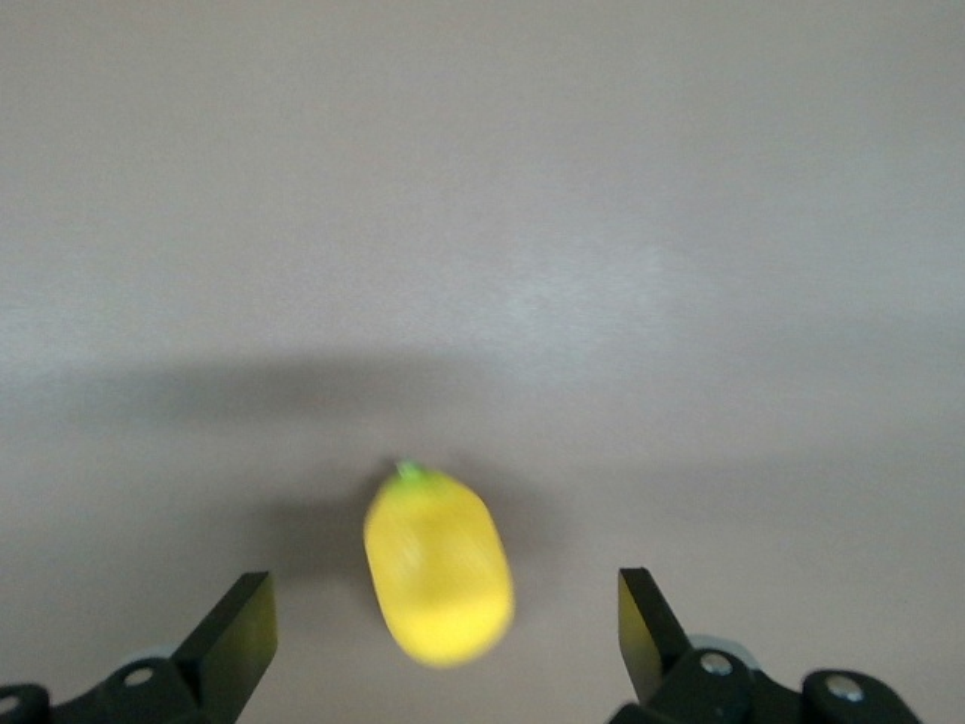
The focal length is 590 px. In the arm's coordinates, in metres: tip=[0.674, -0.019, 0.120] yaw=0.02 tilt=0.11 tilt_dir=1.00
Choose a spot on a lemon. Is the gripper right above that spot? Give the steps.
Lemon: pixel (433, 546)
Where the gripper would land: (446, 509)
Offset right in the picture ≈ -0.005 m
Offset up in the picture ≈ -0.012 m
Picture right, in the arm's axes = (cos(yaw), sin(yaw)) = (cos(0.02), sin(0.02)) = (1.000, 0.020)
Picture up, in the arm's axes = (-sin(yaw), cos(yaw)) = (-0.020, 1.000)
Move = offset right × picture right + offset up × picture up = -0.005 × (1.000, 0.020) + (-0.012) × (-0.020, 1.000) = (-0.005, -0.012) m
Target = tip + move = (0.674, -0.019) + (-0.005, -0.012) = (0.669, -0.031) m
Distance to move = √((-0.005)² + (-0.012)²) = 0.013 m
Lined up (within 0.02 m)? 0.013 < 0.02, so yes
